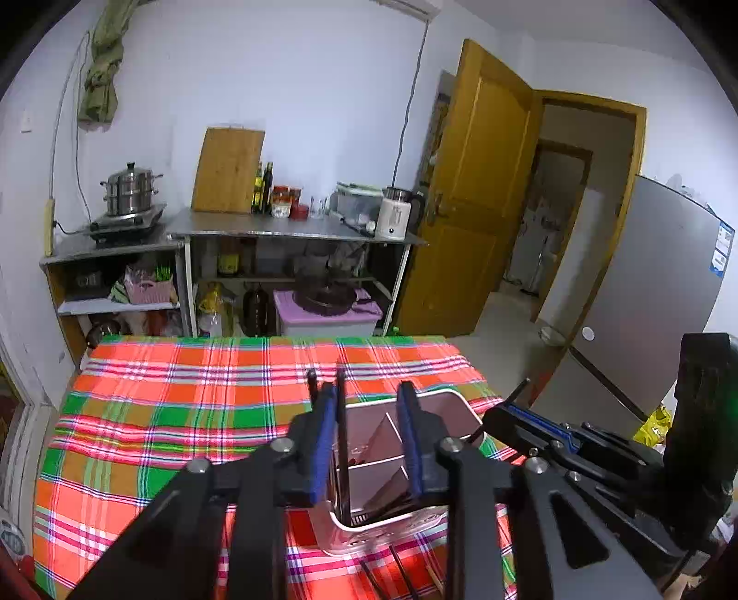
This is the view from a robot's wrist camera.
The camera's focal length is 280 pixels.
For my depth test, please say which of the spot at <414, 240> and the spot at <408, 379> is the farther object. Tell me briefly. The spot at <414, 240> is farther.
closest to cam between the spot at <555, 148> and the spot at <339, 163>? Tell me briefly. The spot at <339, 163>.
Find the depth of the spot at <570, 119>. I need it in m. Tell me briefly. About 1.81 m from the camera.
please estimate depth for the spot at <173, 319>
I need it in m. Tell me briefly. Maybe 1.13 m.
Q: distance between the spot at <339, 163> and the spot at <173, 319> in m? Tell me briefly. Roughly 1.19 m in a straight line.
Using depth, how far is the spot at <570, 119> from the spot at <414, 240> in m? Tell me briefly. Best guess: 2.58 m.
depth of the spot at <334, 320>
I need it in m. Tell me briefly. Looks like 1.34 m.
